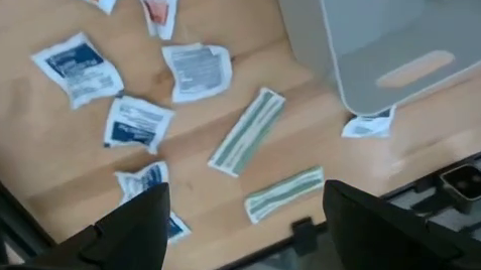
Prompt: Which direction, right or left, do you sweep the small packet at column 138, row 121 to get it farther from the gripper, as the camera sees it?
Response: left

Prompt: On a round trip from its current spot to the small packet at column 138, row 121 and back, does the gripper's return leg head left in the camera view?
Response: no

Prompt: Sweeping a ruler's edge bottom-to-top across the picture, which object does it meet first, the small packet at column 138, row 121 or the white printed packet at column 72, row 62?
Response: the small packet

